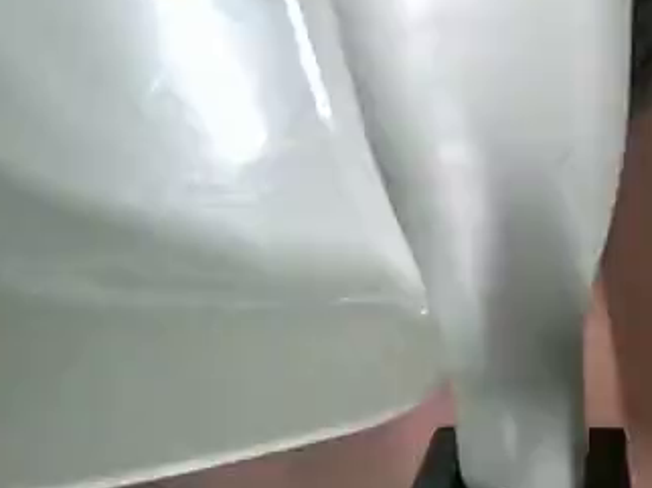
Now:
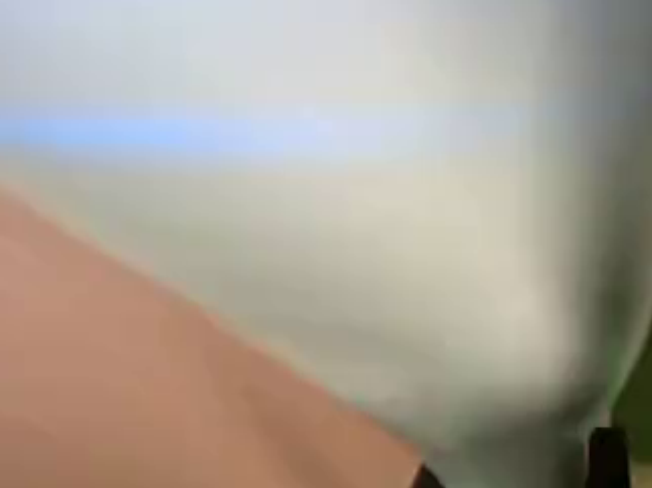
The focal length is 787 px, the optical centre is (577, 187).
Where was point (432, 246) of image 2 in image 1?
out of view
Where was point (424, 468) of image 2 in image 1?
on the gripper
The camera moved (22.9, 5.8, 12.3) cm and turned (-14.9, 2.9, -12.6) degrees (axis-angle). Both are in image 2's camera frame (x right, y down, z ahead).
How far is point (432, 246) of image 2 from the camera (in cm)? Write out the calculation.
In image 1: out of view, so can't triangulate
Depth by eye ≈ 12.9 cm
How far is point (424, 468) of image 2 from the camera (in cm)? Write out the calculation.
In image 1: it moves with the camera, so can't triangulate
Depth by eye ≈ 13.2 cm
